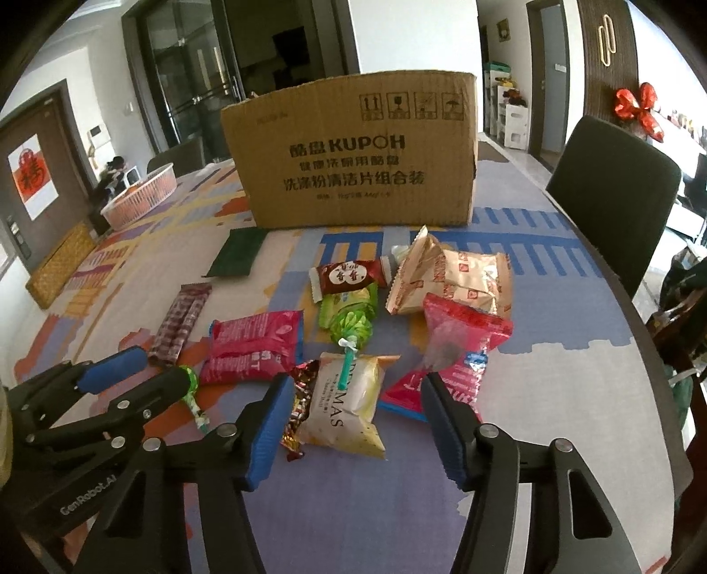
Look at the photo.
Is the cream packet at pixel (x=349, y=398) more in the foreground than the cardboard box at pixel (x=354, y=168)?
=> yep
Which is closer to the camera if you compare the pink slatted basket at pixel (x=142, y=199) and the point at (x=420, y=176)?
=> point at (x=420, y=176)
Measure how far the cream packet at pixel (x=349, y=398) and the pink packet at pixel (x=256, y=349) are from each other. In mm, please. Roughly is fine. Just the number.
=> 76
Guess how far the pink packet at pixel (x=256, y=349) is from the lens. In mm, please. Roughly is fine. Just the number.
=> 165
